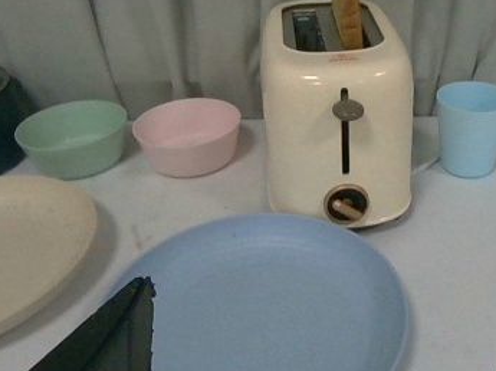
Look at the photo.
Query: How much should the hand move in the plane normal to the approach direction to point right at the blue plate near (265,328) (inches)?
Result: left by 1.9 inches, down by 10.1 inches
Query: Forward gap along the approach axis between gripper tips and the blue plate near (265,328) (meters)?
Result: roughly 0.226 meters
